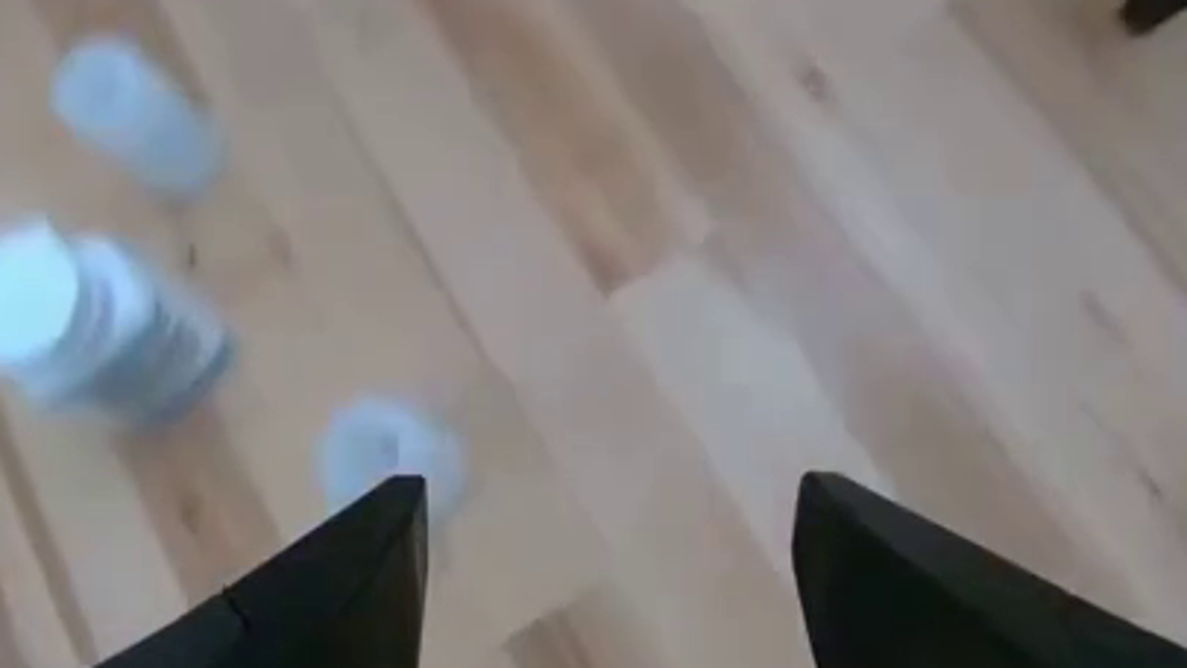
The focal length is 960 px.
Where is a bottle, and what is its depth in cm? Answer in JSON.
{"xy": [101, 338], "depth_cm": 28.4}
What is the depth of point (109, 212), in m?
0.37
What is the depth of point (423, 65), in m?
0.36
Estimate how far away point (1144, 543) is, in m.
0.29
